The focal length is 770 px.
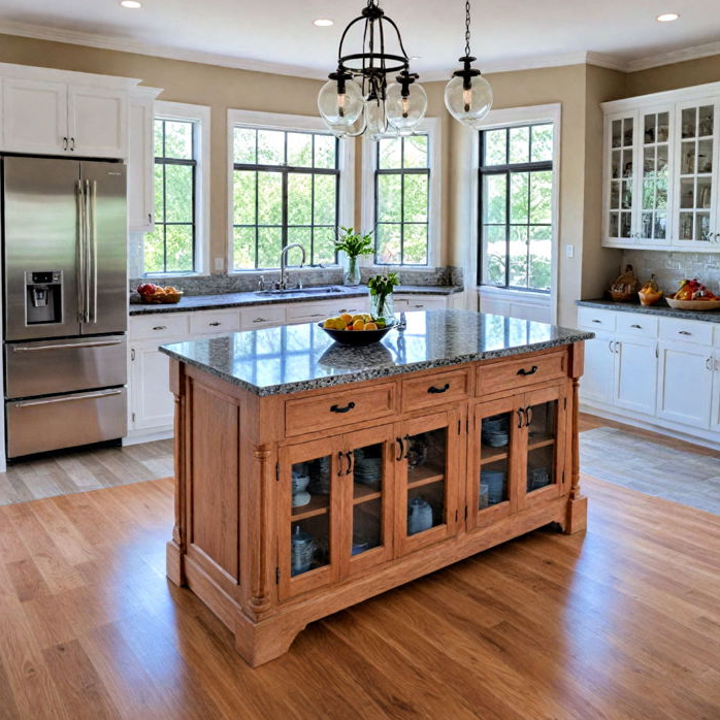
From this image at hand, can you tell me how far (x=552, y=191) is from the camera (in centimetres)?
612

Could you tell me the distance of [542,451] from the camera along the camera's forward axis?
12.0ft

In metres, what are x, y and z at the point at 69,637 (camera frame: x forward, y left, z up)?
(2.80, 1.05, -1.01)

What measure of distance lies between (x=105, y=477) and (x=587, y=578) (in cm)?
282

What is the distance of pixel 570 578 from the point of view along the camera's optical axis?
3.29m

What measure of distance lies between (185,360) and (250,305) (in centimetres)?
264

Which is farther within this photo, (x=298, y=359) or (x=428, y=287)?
(x=428, y=287)

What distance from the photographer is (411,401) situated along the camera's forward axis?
120 inches

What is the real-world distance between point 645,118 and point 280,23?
2765 mm

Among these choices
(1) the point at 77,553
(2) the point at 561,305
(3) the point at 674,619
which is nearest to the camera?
(3) the point at 674,619

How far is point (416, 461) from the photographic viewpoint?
3.14m

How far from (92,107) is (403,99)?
2547 millimetres

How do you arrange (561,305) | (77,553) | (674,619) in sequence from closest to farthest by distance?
(674,619) < (77,553) < (561,305)

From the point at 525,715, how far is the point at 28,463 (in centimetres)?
360

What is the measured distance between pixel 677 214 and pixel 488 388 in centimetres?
307

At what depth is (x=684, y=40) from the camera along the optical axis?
534cm

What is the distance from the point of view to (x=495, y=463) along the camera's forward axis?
11.3 ft

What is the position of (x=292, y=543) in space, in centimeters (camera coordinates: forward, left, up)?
(280, 25, -66)

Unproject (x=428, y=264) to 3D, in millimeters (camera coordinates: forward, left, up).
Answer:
(6841, -609, 847)

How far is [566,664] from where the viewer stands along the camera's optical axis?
264 centimetres

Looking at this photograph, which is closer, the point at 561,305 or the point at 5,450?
the point at 5,450

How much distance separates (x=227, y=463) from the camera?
9.32 ft
